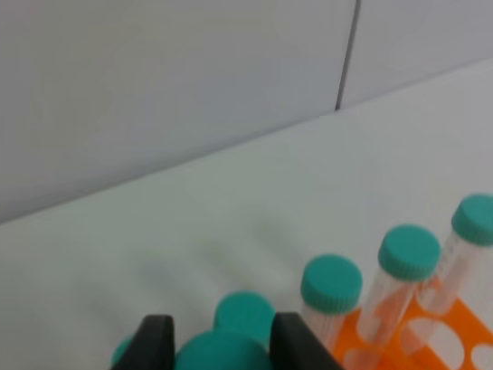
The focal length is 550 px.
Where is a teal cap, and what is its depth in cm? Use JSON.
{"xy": [471, 222], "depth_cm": 20.6}
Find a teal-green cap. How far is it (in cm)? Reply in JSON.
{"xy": [409, 252], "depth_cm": 19.4}
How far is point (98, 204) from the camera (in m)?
0.361
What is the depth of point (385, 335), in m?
0.233
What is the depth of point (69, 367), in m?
0.282
